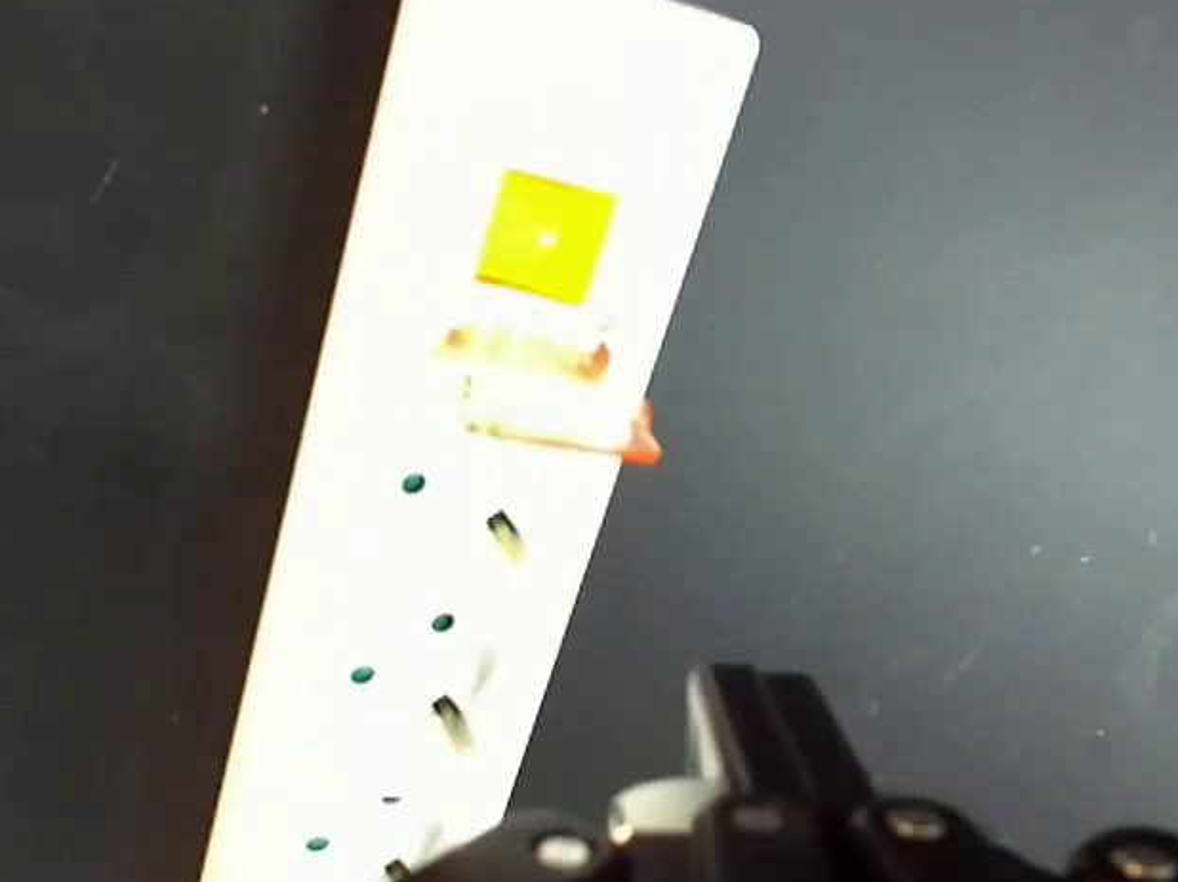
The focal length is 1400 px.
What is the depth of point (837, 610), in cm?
33.6
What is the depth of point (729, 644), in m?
0.332
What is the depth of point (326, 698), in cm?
26.4
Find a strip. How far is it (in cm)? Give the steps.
Location: (349, 545)
Edge pixels: (302, 429), (607, 505)
Span in the image = √((607 - 302)² + (505 - 429)²) = 314 px
Real span ≈ 5.5 cm
Depth = focal length · real span / span in the image = 1400 · 5.5 / 314 = 24.5 cm
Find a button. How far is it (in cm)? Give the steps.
Location: (546, 237)
Edge pixels: (530, 296), (560, 181)
Span in the image = √((560 - 530)² + (296 - 181)²) = 119 px
Real span ≈ 1.8 cm
Depth = focal length · real span / span in the image = 1400 · 1.8 / 119 = 21.2 cm
